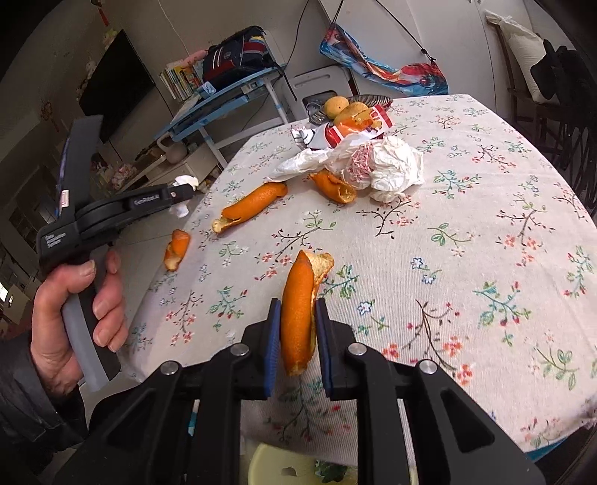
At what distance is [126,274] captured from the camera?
1432 mm

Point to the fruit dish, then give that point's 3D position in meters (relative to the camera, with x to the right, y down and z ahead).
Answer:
[373,100], at (0.143, -0.287, 0.355)

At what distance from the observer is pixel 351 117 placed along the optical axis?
23.9 centimetres

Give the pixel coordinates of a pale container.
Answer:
(283, 466)

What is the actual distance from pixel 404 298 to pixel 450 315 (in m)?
0.032

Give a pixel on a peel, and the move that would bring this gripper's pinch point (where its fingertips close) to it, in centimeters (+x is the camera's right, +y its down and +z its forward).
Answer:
[298, 302], offset (-0.1, -1.0, -1.3)

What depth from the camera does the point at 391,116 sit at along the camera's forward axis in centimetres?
30.6

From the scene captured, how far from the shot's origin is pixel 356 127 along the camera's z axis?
242 millimetres

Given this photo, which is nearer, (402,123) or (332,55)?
(402,123)

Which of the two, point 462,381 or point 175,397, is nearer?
point 175,397

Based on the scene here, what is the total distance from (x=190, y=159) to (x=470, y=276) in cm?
166.7

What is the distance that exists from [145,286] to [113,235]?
1320 mm

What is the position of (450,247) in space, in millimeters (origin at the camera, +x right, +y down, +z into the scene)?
(106, -2, 135)

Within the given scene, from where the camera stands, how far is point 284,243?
20.6cm

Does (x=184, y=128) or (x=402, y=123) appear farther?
(x=184, y=128)

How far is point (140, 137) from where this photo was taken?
1.662 m

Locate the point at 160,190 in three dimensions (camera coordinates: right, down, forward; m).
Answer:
(-0.110, -0.048, 0.155)

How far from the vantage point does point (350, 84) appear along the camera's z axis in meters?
0.953

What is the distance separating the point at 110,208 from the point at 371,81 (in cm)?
121.4

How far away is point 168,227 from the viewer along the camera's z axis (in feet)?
4.952
